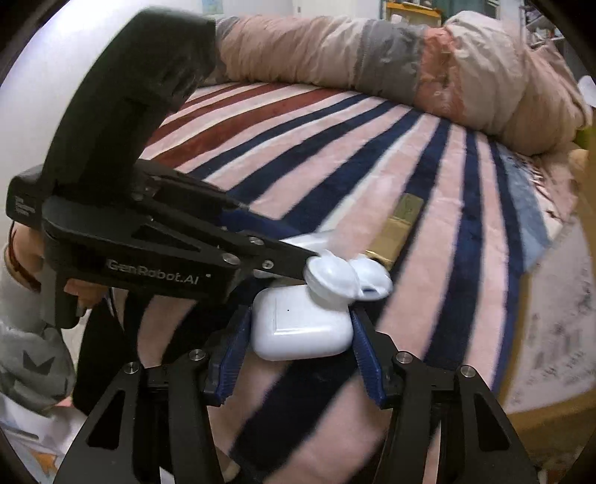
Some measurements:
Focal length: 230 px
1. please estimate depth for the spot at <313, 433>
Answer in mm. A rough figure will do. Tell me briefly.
Somewhere near 91 mm.
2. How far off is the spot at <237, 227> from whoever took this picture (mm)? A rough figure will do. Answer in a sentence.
The depth is 142 mm.
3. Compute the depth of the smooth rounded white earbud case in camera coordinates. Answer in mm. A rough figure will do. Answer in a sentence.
I'd estimate 99 mm.
